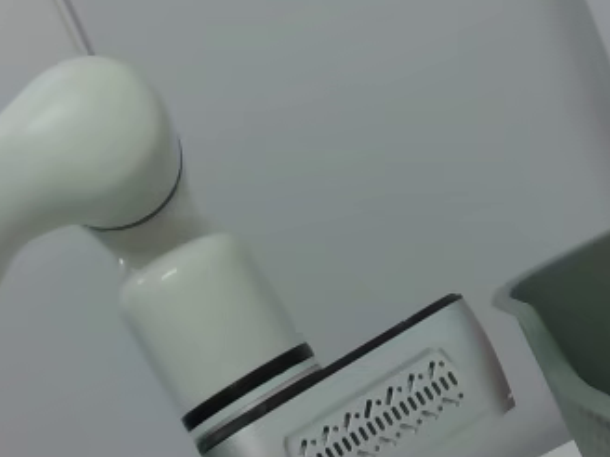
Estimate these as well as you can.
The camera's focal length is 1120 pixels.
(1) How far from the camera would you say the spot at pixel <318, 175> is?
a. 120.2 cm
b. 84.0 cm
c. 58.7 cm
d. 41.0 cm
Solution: b
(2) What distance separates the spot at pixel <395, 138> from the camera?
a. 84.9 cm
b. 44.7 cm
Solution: a
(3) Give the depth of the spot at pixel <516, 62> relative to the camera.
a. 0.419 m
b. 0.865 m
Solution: b
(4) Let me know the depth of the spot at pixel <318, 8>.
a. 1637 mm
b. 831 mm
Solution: b
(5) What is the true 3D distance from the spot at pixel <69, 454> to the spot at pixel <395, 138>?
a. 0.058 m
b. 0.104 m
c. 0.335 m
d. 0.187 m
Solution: c
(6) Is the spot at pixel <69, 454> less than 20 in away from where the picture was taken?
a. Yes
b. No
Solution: b
